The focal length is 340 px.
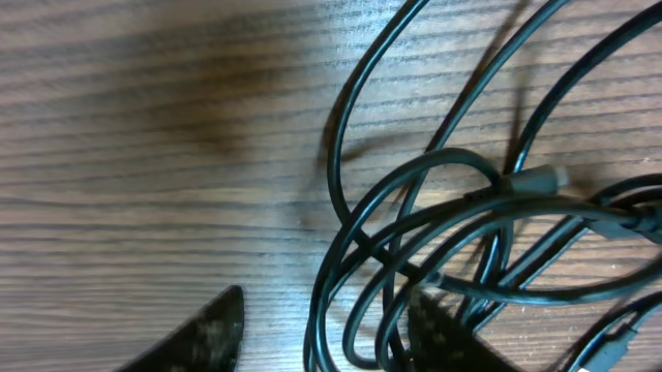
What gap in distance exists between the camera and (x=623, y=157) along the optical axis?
145 millimetres

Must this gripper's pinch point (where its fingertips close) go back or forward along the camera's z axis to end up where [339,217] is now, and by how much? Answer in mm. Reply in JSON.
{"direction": "forward", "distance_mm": 39}

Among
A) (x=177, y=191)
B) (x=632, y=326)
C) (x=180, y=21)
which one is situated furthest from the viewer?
(x=632, y=326)

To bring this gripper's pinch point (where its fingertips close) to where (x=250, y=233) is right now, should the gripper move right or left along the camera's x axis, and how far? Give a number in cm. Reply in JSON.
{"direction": "left", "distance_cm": 3.3}

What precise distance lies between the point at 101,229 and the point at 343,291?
0.104 m

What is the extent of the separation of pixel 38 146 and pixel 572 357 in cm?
27.5

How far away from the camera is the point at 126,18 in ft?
0.348

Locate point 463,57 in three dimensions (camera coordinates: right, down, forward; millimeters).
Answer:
(48, -47, 122)

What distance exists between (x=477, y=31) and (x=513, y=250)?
10.0cm

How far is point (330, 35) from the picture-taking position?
0.115m

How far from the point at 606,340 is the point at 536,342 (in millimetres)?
39

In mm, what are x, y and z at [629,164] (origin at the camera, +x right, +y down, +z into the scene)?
(131, -10, 147)

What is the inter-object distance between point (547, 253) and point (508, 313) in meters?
0.039

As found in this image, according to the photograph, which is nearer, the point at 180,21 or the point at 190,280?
the point at 180,21

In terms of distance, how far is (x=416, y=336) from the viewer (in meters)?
0.085

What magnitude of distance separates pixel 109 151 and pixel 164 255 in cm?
4.6

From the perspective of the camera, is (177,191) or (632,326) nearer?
(177,191)

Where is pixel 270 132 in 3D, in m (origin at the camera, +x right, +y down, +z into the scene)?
(-0.023, -0.020, 0.124)

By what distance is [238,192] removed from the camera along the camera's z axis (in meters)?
0.132

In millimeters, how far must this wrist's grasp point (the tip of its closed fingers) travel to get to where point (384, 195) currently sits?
45

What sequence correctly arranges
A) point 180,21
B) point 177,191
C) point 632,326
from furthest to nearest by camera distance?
point 632,326 > point 177,191 > point 180,21

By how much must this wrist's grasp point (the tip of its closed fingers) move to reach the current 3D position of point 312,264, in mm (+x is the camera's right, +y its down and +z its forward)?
(-8, 0, 52)

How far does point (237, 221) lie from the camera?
0.136 meters

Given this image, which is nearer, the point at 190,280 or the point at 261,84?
the point at 261,84

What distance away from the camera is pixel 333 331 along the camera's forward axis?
0.162m

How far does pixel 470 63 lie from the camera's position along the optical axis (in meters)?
0.123

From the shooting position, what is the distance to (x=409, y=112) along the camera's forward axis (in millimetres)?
127
